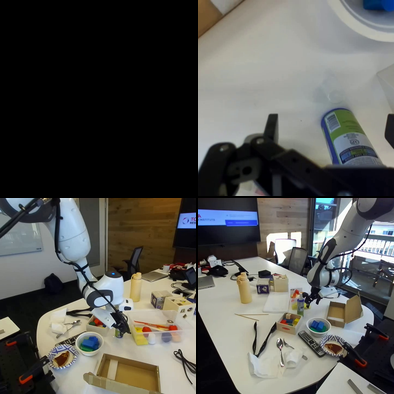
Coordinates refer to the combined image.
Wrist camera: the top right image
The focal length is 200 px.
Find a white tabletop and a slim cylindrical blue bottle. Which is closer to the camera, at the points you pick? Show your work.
White tabletop: at (240, 82), depth: about 25.7 cm
Slim cylindrical blue bottle: at (352, 136), depth: about 23.1 cm
Compare the depths: 23.1 < 25.7
Closer: slim cylindrical blue bottle
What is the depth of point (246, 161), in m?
0.111
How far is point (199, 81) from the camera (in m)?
0.253
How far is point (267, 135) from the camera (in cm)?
12.4
